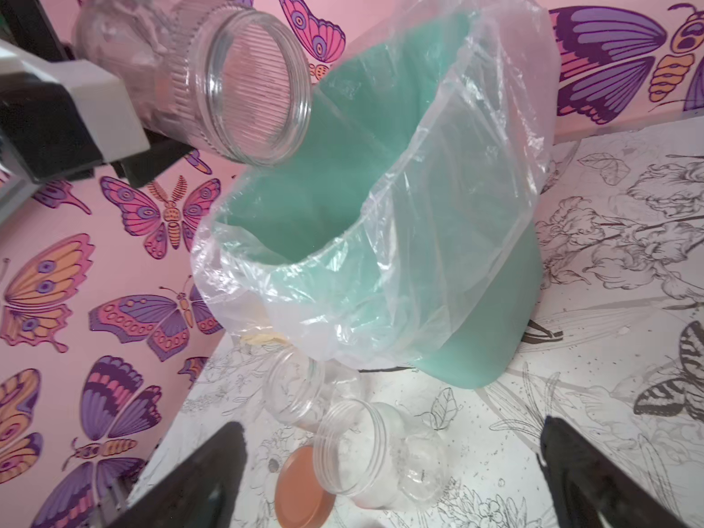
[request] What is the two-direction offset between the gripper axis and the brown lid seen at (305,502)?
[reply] left: 4.0 inches and down: 11.6 inches
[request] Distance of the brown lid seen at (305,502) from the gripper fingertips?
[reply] 13.4 inches
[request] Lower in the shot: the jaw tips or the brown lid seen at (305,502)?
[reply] the brown lid seen at (305,502)
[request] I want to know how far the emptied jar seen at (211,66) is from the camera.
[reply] 6.2 inches
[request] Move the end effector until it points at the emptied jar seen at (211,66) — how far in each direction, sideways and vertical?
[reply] left: 3.8 inches and up: 4.1 inches
